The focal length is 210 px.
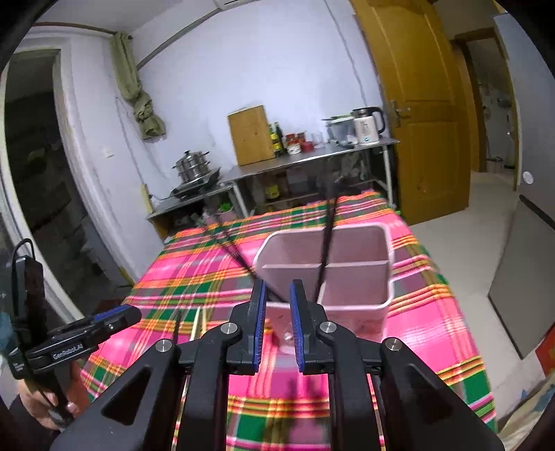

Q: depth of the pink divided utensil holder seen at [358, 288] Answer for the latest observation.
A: Approximately 21.7cm.
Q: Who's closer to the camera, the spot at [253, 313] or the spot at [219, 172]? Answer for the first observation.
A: The spot at [253, 313].
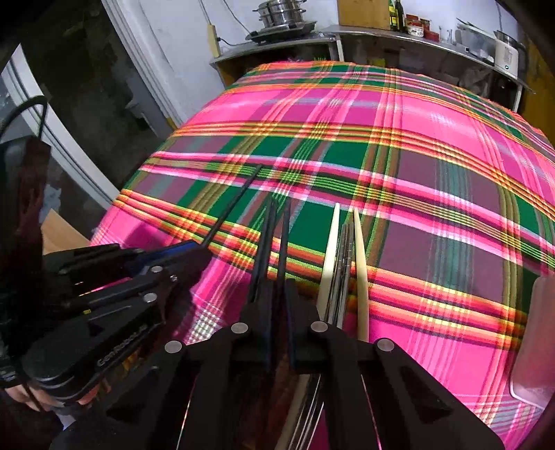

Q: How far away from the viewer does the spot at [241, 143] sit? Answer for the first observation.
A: Approximately 157.1cm.
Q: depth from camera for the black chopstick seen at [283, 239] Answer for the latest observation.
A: Approximately 14.6cm.
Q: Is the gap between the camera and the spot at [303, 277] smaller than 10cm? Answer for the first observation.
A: No.
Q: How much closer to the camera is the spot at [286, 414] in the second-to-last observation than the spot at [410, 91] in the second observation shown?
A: 3.5cm.
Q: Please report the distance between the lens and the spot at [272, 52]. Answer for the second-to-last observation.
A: Approximately 122.4cm.
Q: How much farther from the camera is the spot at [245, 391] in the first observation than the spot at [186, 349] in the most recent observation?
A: 15.4cm.
